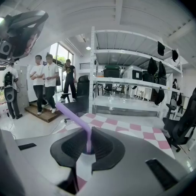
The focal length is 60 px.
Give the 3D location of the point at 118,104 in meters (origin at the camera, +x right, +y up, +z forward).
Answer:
(0.312, -0.101, 0.863)

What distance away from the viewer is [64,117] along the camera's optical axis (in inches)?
57.88

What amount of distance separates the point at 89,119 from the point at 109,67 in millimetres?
854

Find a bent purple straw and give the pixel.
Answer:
(77, 119)

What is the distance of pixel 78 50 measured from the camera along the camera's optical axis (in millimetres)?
4325

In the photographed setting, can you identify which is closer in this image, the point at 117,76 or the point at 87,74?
the point at 117,76

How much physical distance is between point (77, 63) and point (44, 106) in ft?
17.448

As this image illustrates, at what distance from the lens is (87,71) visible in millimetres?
5505

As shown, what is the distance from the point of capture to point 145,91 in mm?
2899

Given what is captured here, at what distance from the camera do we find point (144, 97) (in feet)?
9.648

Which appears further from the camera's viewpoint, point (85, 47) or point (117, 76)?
point (85, 47)

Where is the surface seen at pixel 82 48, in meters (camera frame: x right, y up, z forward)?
(-1.413, 4.799, 4.427)

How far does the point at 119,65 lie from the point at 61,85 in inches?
182.10

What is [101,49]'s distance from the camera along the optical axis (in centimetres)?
119.7

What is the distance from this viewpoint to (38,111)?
4.123ft

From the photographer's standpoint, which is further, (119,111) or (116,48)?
(119,111)

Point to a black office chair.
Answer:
[187,122]

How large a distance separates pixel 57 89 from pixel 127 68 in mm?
4675

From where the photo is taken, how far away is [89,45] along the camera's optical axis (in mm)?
4139
